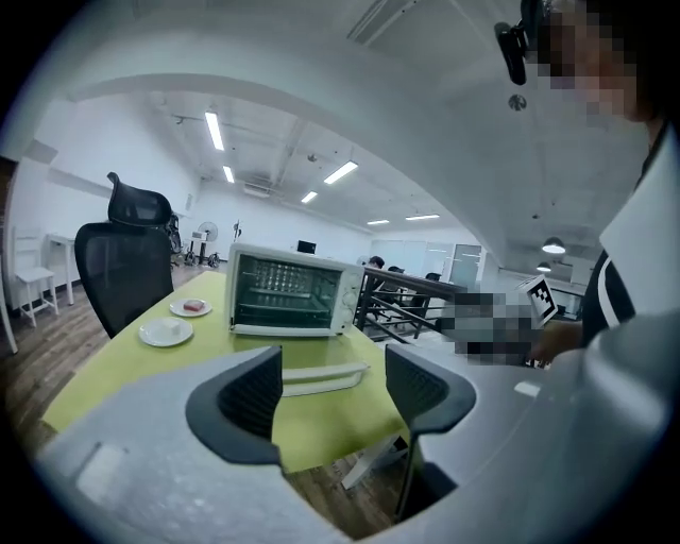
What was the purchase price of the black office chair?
The photo cannot show its price.
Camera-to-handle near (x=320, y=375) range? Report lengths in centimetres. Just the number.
29
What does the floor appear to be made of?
The floor appears to be made of wood or wood-effect planks.
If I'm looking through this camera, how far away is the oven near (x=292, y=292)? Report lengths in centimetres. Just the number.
71
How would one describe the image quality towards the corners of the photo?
The corners are dark, and the wide-angle lens visibly curves the scene.
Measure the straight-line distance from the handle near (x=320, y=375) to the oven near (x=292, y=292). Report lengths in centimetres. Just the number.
47
